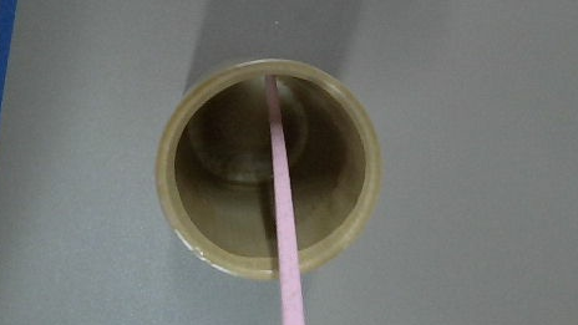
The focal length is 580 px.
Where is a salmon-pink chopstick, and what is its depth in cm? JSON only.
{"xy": [284, 233], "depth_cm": 19.8}
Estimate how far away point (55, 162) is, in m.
0.331
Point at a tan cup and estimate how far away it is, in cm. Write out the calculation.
Pixel: (178, 196)
Opposite edges: (156, 169), (380, 169)
Span in pixels = 380 − 156 = 224 px
Physical span ≈ 8.6 cm
Depth = focal length × physical span / span in pixels = 580 × 8.6 / 224 = 22.3 cm
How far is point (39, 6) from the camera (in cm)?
32.0
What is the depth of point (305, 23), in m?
0.330
